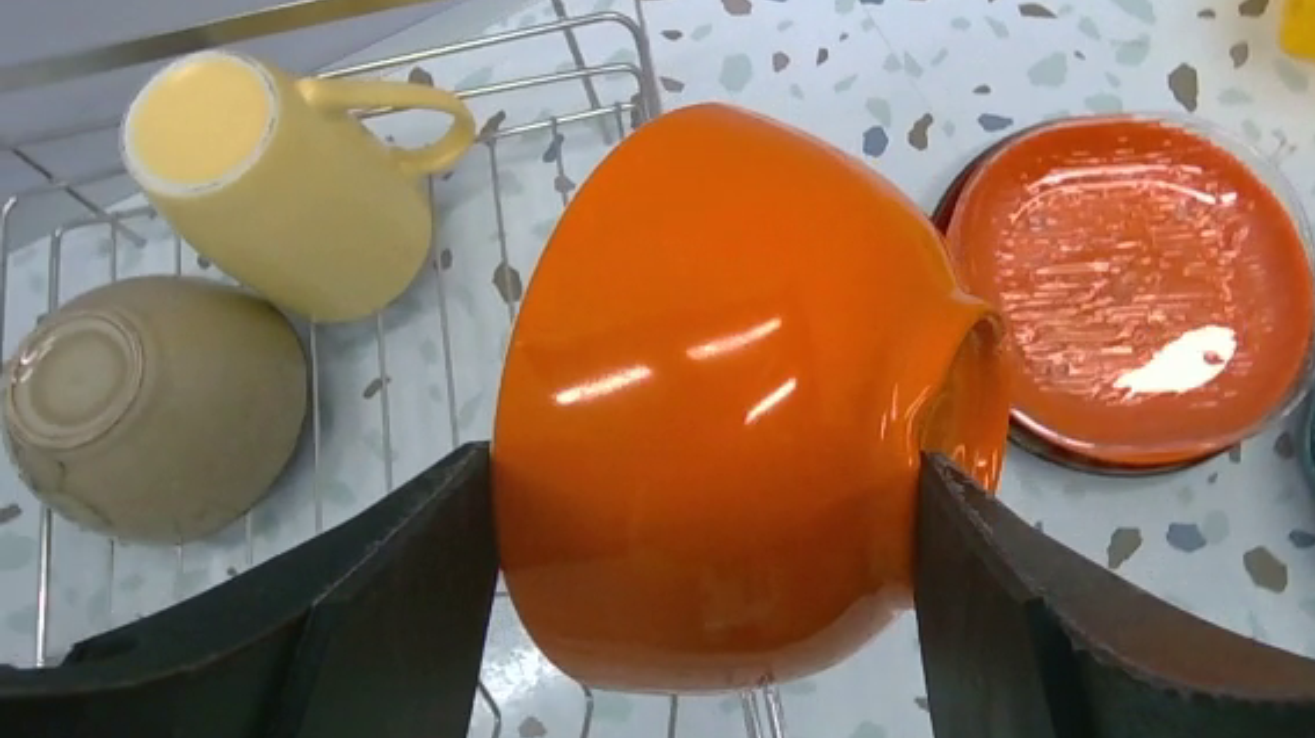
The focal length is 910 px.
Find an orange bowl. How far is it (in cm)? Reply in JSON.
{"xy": [720, 407], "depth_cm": 12.5}
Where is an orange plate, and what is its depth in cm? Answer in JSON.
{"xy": [1125, 291], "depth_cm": 37.8}
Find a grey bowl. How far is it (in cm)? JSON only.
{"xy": [151, 407], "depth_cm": 32.5}
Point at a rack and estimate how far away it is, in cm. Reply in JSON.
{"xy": [349, 1], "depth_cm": 33.6}
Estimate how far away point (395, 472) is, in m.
0.40
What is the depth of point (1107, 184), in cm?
38.9
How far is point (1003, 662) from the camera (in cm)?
9.2
